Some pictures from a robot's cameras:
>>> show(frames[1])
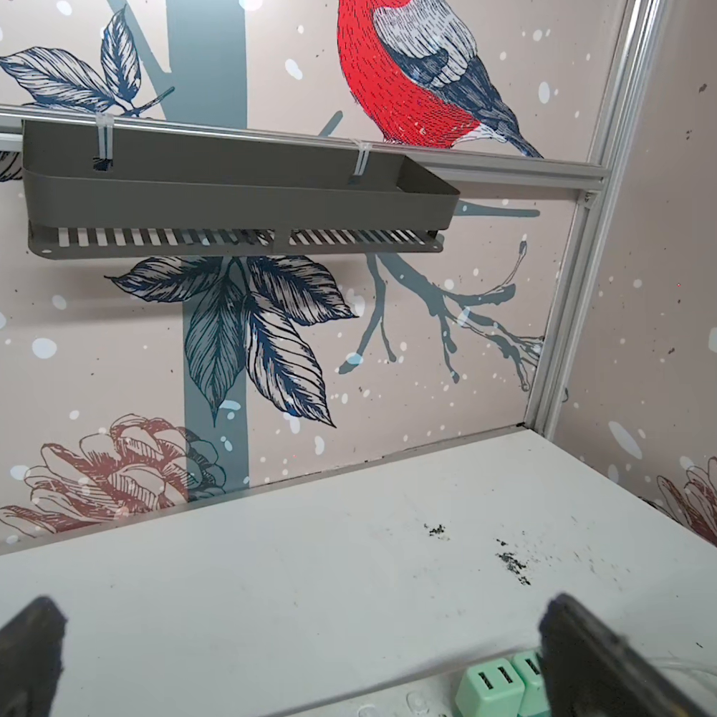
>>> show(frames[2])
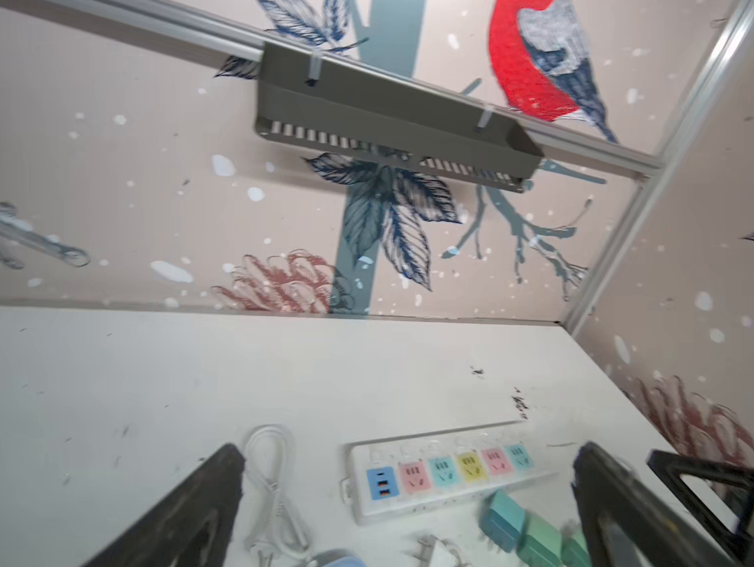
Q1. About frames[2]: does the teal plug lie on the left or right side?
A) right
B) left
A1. A

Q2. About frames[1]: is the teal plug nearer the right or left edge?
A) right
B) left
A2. A

